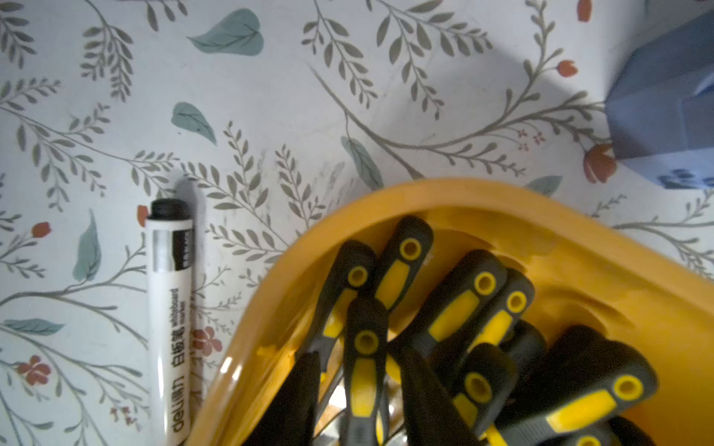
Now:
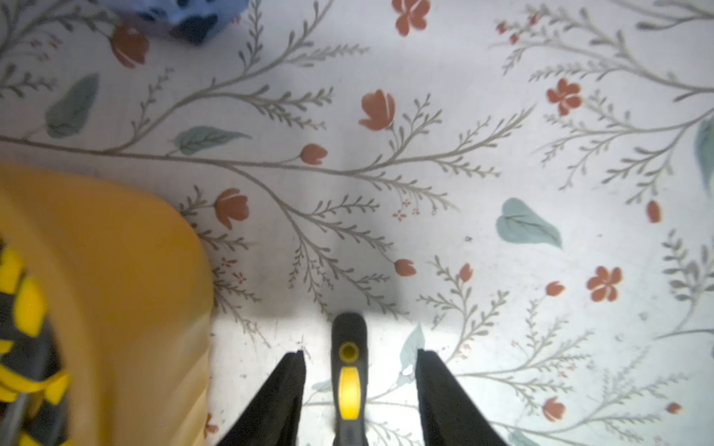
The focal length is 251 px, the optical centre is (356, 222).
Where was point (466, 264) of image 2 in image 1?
out of view
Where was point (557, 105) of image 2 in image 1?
out of view
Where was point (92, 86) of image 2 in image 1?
[553, 186]
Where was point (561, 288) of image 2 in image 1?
out of view
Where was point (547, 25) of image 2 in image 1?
out of view
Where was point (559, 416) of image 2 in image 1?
out of view
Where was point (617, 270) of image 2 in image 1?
out of view
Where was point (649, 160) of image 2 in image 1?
out of view
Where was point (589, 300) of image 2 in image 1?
out of view
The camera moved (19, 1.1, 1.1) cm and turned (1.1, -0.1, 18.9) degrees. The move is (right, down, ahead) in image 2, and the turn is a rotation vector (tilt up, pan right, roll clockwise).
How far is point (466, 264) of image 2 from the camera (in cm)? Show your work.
Same point in image 1: out of view, so can't triangulate
Estimated depth ≈ 11.1 cm
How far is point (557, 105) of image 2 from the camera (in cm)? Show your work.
Same point in image 1: out of view, so can't triangulate
Estimated depth ≈ 10.7 cm
